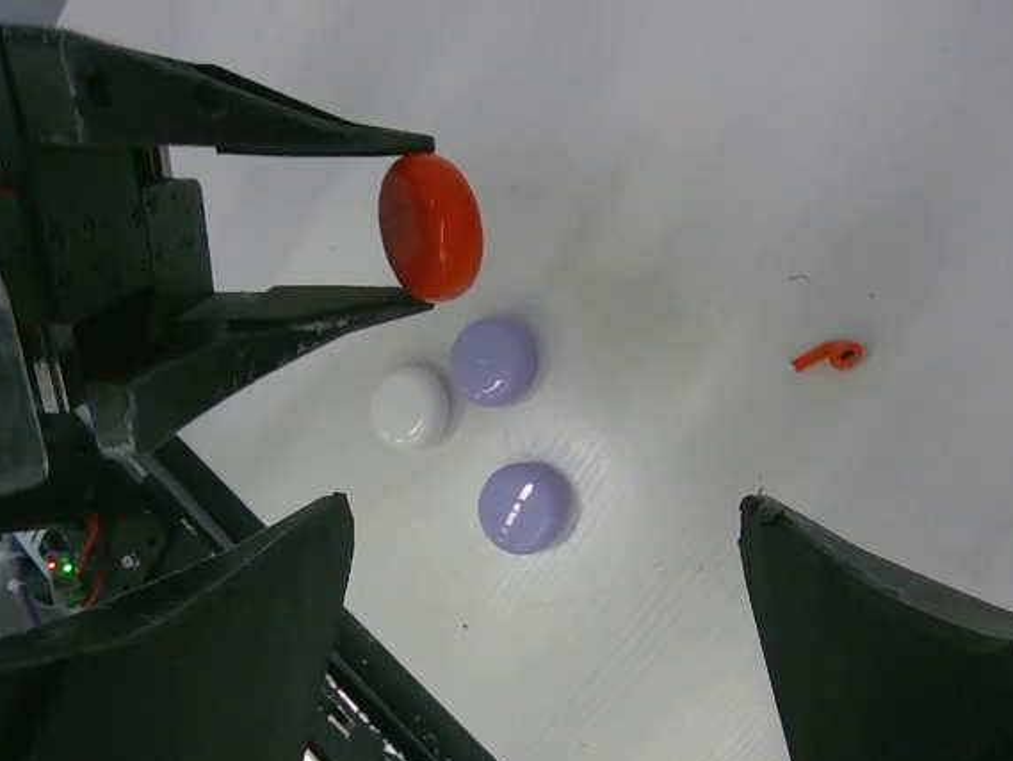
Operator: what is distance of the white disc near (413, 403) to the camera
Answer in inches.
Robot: Roughly 15.9 in from the viewpoint.
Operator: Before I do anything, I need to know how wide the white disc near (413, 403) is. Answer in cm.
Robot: My estimate is 5.2 cm.
